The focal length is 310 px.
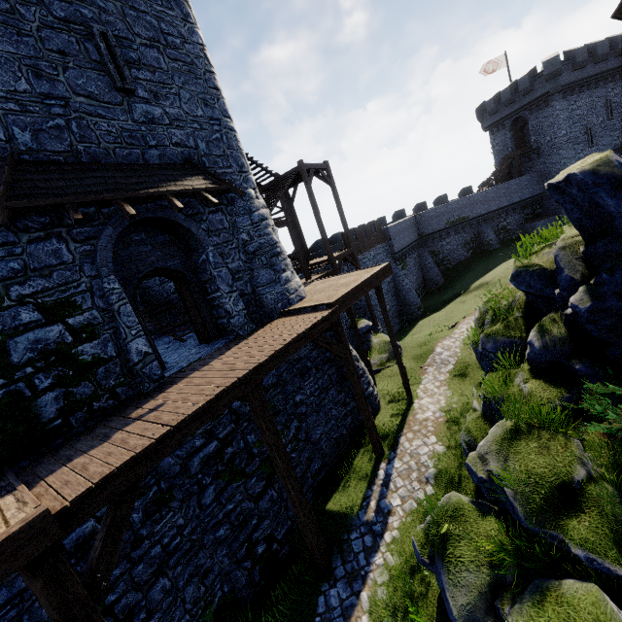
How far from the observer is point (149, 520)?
694 centimetres

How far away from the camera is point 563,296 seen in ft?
25.5

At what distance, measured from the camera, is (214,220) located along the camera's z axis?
10.2 m

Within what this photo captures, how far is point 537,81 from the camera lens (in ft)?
108

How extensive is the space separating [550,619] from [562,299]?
6496mm

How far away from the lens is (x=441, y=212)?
35.6 m

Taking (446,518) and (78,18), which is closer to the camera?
(446,518)

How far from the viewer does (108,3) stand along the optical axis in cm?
843

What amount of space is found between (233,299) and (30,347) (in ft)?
16.7

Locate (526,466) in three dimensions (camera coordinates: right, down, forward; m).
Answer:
(3.97, 2.88, 5.73)

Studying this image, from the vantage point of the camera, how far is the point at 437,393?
1370cm

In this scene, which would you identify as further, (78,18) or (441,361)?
(441,361)

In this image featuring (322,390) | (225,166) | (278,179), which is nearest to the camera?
(225,166)

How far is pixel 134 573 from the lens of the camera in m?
6.42

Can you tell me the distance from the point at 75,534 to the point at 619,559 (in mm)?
9042

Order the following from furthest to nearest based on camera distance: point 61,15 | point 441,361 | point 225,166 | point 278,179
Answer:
point 278,179 → point 441,361 → point 225,166 → point 61,15

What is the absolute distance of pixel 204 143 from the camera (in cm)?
1029

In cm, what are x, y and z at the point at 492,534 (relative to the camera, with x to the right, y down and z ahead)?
(331, 408, 569)

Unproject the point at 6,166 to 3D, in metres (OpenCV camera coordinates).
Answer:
(-6.05, -2.87, 6.18)

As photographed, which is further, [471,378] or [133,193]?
[471,378]

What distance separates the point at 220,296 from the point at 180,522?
6.16 metres

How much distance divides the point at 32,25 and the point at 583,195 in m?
13.4

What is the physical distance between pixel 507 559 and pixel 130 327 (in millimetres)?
8901
